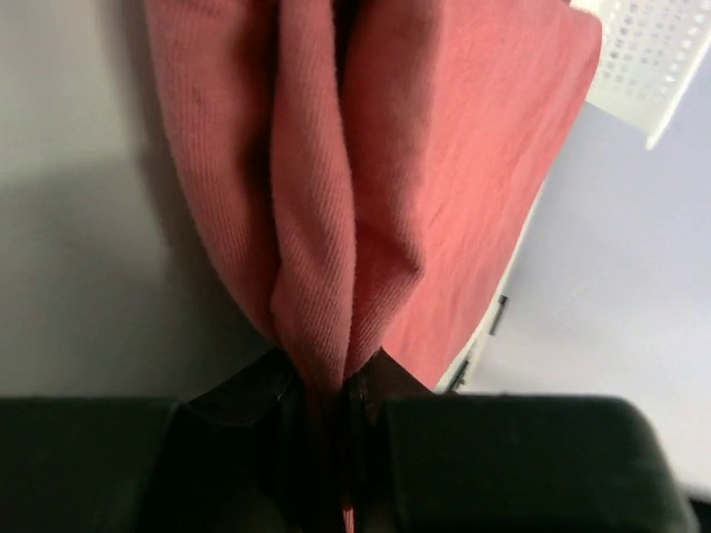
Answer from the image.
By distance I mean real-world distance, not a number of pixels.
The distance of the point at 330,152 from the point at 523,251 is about 0.803 m.
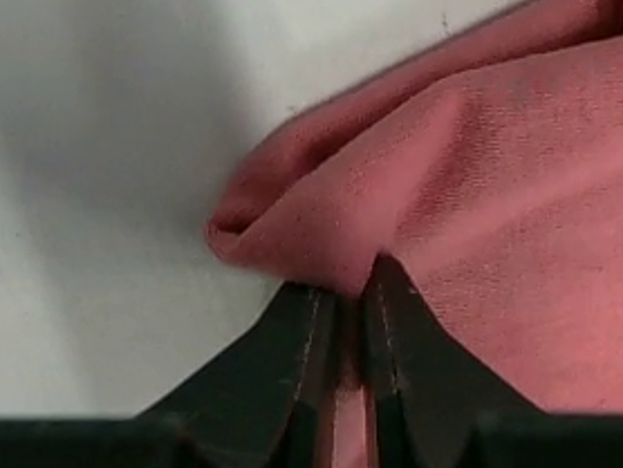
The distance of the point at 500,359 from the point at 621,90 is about 0.058 m.
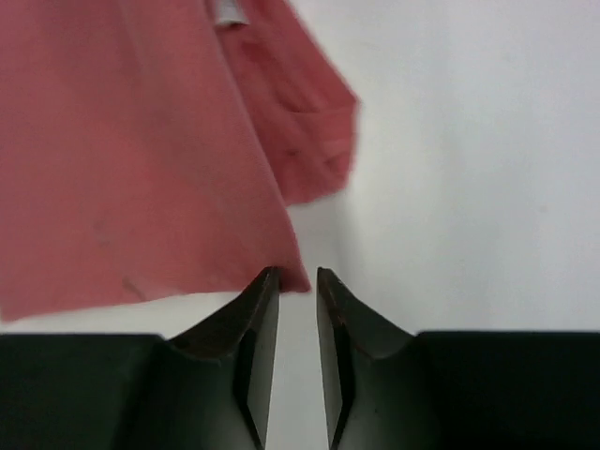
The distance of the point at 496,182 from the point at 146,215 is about 0.217 m.
